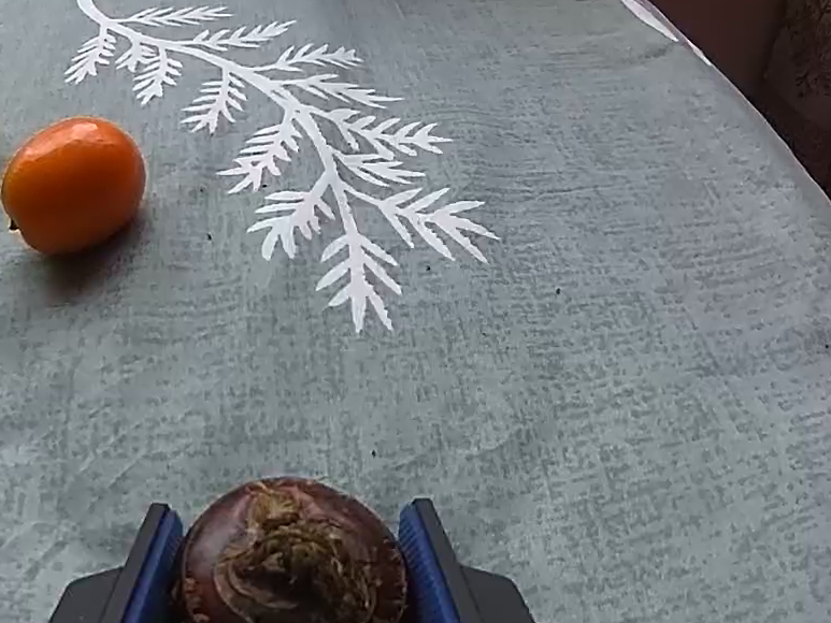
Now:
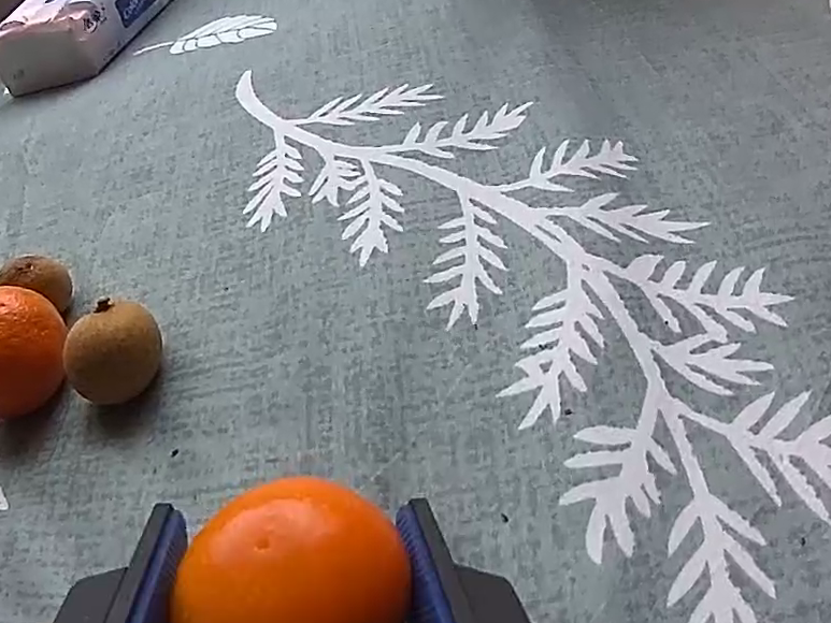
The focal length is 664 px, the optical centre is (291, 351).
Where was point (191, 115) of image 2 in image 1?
[39, 13]
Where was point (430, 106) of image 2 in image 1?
[220, 20]
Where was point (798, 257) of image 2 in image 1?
[468, 122]
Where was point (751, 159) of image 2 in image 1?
[454, 68]
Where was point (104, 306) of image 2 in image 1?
out of view
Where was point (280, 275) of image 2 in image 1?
[83, 109]
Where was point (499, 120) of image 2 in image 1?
[268, 30]
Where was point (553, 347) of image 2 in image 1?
[262, 154]
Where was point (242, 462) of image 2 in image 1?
hidden
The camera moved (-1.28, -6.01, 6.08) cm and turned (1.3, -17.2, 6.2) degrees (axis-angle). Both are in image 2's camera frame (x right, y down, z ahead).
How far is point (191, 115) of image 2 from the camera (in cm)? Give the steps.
In image 1: (39, 13)
Lens distortion: too large to triangulate
Depth ≈ 26.9 cm
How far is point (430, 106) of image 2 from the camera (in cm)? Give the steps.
In image 1: (220, 20)
Lens distortion: too large to triangulate
Depth ≈ 21.3 cm
